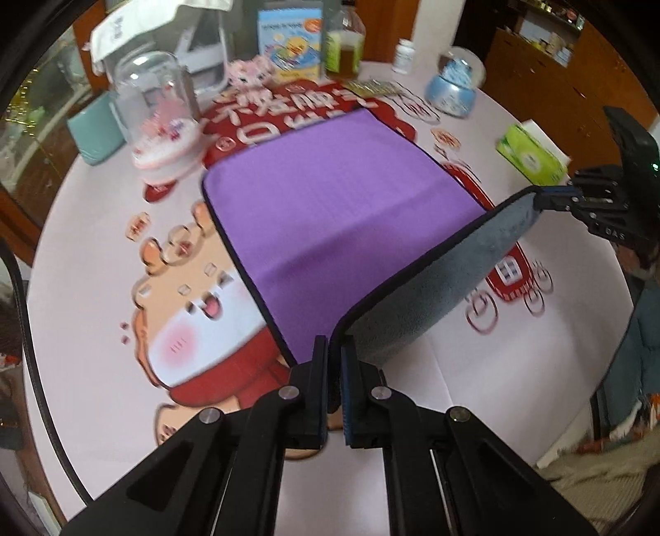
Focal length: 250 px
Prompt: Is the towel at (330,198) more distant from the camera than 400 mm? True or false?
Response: False

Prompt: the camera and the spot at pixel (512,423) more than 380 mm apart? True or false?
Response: False

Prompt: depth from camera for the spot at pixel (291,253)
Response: Approx. 229 mm

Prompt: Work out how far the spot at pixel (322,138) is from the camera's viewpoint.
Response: Approx. 305 mm

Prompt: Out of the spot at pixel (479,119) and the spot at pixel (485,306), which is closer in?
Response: The spot at pixel (485,306)

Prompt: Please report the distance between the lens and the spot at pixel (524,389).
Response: Approx. 187 mm

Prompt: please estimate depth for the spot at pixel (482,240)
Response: Approx. 167 mm

